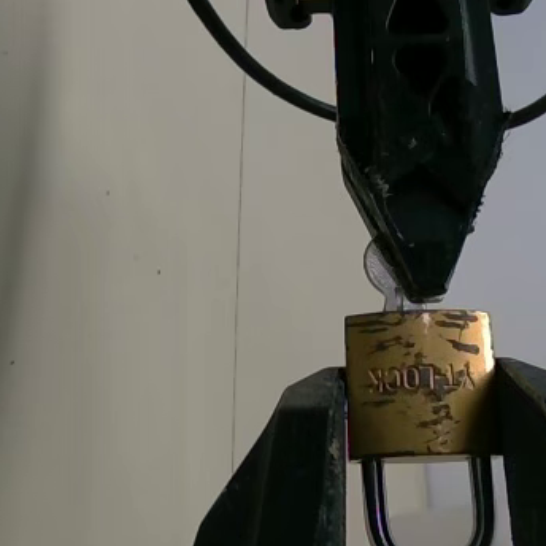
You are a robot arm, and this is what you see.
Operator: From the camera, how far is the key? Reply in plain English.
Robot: From the lens, the key is about 10.7 centimeters away.
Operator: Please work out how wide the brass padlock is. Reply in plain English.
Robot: A grasp on the brass padlock requires a jaw opening of about 2.3 centimeters.
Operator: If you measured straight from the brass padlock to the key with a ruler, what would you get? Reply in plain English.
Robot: The estimated distance from the key to the brass padlock is 2.3 centimeters.
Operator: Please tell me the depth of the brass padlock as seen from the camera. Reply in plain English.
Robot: The z-distance from the camera to the brass padlock is 9.5 centimeters.
